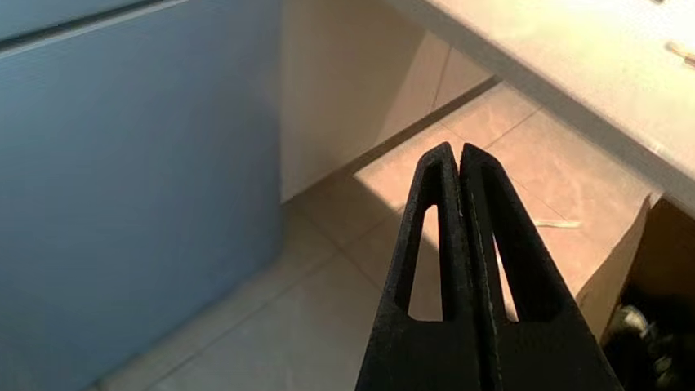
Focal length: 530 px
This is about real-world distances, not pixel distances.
Straight-line distance, point <602, 51> to point <217, 6>: 51.6 cm.
Straight-line distance, point <464, 126> to point <628, 4>: 106.0 cm.
Straight-line distance, point <532, 172> to point <287, 236>: 82.1 cm.
The distance from the camera to point <602, 51> is 63.0 cm.
Of point <217, 6> and point <98, 255>, the lower depth value goes to point <217, 6>.
Point <532, 172> appears at a camera distance of 167.7 cm.
Seen from the camera, point <287, 236> lies at a depth of 141.7 cm.
